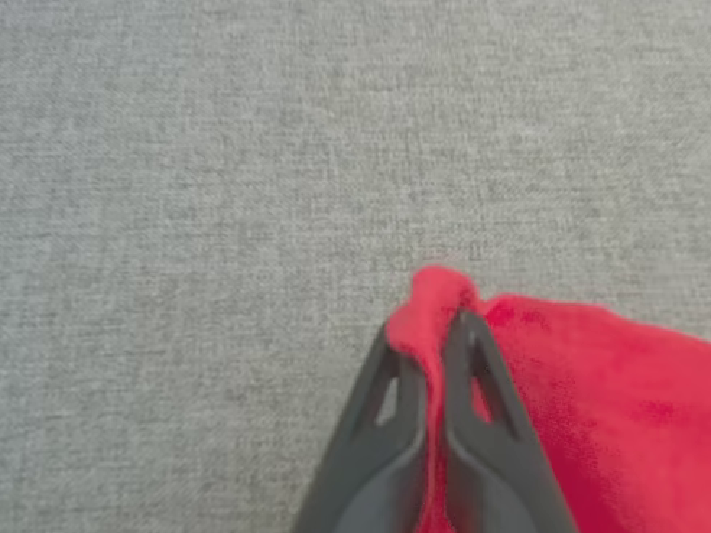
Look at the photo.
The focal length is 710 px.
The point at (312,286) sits 138 mm from the camera.
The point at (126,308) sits 136 mm from the camera.
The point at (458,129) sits 158 mm from the camera.
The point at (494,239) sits 142 mm from the camera.
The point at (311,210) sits 147 mm from the camera.
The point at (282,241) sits 143 mm from the camera.
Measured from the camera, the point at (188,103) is 162 mm away.
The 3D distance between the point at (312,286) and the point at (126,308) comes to 35 mm.
